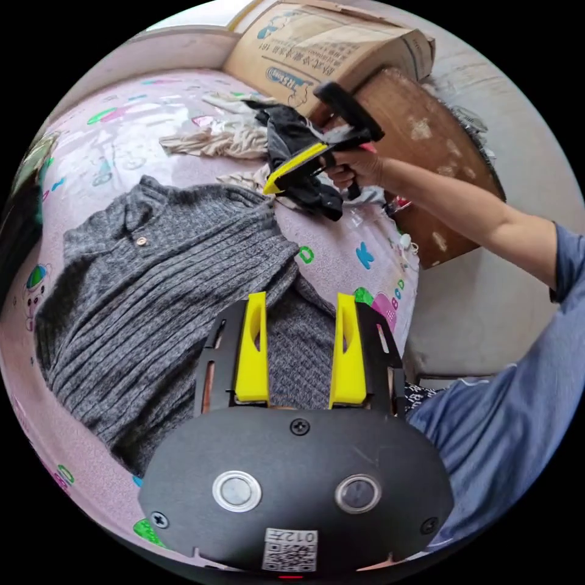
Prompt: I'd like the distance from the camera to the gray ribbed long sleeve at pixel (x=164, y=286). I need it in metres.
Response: I'd say 0.216 metres.

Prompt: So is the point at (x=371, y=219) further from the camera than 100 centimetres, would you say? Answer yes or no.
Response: No

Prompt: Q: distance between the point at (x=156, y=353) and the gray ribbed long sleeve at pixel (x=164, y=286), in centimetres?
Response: Estimated: 9.9 centimetres.

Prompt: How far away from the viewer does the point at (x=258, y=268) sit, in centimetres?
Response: 29.5 centimetres from the camera.

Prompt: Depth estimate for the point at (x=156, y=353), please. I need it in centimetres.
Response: Estimated at 18.9 centimetres.

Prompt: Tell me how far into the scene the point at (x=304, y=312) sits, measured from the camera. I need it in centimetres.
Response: 35.9 centimetres or so.

